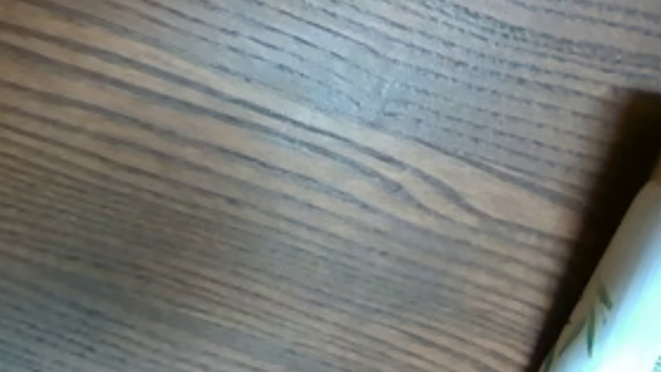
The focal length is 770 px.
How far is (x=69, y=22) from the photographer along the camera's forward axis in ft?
0.690

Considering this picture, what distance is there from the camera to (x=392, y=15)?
0.761 ft

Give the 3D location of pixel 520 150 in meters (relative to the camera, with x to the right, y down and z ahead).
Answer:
(0.056, -0.010, 0.249)

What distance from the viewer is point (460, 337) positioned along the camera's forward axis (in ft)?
0.839

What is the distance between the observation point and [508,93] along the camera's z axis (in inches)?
9.62

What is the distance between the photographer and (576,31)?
9.68 inches

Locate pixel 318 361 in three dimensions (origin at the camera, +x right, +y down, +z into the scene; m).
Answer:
(-0.004, 0.056, 0.246)

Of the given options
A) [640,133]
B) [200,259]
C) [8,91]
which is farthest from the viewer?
[640,133]

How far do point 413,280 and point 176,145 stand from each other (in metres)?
0.086

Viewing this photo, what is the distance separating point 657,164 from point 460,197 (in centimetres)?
5.9

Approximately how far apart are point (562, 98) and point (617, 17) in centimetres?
2.7

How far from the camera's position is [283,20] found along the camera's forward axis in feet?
0.737

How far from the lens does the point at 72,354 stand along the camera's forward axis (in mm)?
226

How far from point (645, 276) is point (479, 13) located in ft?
0.296

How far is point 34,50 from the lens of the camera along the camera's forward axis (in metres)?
0.209

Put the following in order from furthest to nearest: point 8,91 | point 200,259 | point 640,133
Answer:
1. point 640,133
2. point 200,259
3. point 8,91

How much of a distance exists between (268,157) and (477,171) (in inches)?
2.54

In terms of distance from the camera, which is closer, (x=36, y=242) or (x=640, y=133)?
(x=36, y=242)

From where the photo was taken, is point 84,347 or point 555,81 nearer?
point 84,347

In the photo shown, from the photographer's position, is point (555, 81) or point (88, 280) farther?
point (555, 81)

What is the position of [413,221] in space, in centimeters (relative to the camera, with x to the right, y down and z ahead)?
(2.5, 1.1, 24.5)

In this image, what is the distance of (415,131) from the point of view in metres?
0.240

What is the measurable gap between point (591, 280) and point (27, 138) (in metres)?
0.178
